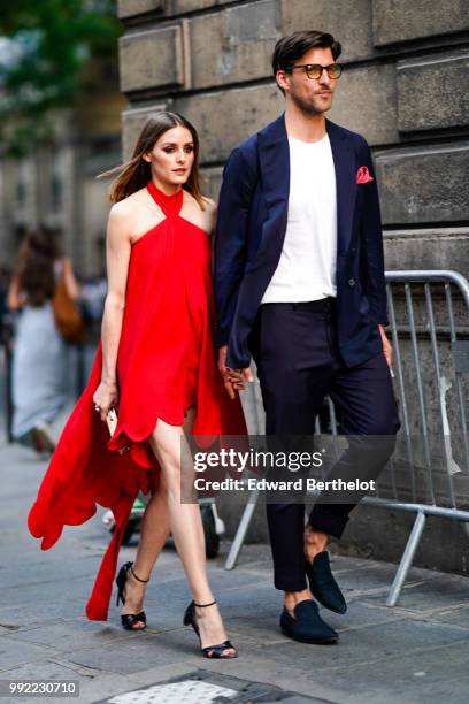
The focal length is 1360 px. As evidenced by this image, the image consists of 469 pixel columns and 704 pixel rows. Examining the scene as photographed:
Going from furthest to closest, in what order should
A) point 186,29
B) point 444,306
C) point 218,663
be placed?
point 186,29 → point 444,306 → point 218,663

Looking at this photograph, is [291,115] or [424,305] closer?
[291,115]

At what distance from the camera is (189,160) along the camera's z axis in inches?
192

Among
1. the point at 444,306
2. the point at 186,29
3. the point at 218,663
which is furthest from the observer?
the point at 186,29

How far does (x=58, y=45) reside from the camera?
24844 mm

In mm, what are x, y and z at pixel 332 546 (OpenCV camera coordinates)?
(468, 927, 6480)

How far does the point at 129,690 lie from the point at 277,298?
142cm

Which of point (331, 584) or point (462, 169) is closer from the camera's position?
point (331, 584)

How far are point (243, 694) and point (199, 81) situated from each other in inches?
154

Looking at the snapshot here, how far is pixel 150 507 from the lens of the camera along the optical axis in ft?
16.8

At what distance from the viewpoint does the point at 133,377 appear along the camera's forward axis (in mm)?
4789

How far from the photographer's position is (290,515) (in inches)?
189

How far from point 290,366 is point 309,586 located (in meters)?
0.84

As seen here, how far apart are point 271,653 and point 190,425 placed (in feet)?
2.82

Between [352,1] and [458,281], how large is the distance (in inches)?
67.3

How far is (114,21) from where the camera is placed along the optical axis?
27.8 m

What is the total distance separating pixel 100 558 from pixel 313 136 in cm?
275

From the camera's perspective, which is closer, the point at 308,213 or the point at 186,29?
the point at 308,213

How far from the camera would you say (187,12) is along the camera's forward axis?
722 cm

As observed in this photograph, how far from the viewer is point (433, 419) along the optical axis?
5.98m

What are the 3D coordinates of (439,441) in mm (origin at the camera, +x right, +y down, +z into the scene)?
(893, 388, 5930)

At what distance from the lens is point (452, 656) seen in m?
4.51

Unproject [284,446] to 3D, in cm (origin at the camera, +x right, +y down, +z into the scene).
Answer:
(18, 34, 493)
